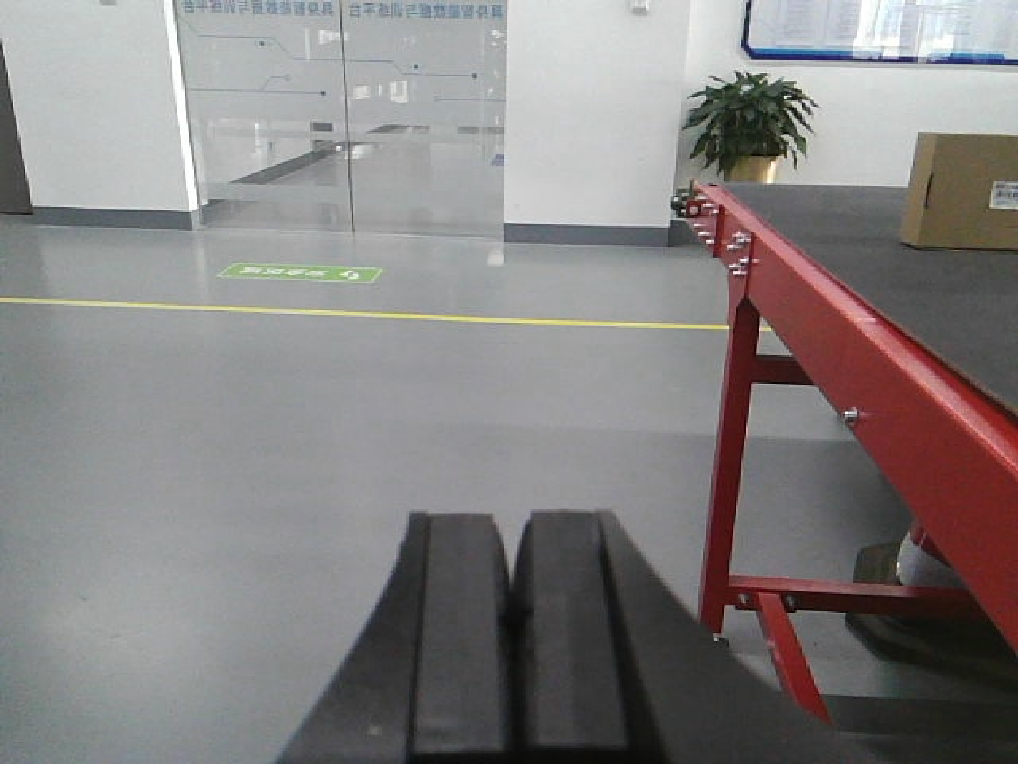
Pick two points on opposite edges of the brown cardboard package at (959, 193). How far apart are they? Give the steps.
True span ≈ 14.3 cm
Opposite edges: (958, 248), (961, 133)
Span in the image = √((961 − 958)² + (248 − 133)²) = 115 px
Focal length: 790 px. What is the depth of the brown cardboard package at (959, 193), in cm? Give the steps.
Distance from the camera = focal length × true span ÷ span in the image = 790 × 14.3 ÷ 115 = 98.2 cm
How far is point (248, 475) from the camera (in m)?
1.936
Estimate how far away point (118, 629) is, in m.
1.422
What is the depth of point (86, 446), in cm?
206.8
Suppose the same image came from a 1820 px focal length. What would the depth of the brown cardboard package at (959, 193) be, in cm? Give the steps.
Distance from the camera = focal length × true span ÷ span in the image = 1820 × 14.3 ÷ 115 = 226.3 cm
